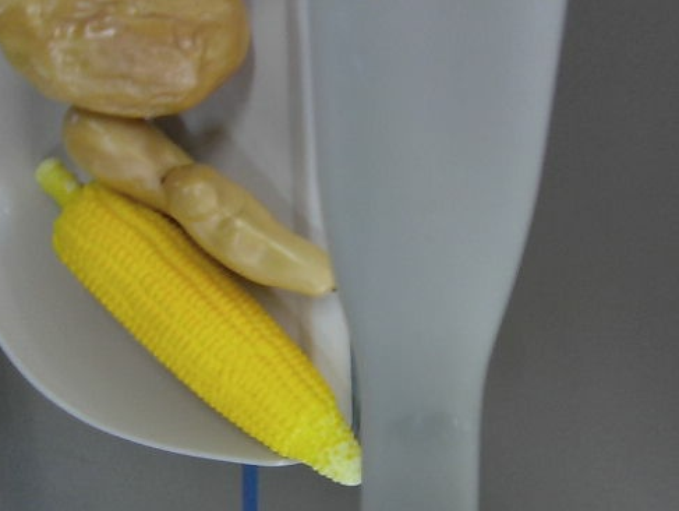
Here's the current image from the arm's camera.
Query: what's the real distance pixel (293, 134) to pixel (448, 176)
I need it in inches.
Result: 6.6 inches
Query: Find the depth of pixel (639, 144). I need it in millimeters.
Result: 258 millimeters
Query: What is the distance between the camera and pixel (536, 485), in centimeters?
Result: 30.5 centimeters
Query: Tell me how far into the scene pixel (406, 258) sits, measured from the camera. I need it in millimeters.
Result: 146 millimeters
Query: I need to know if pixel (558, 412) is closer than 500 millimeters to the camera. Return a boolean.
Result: True
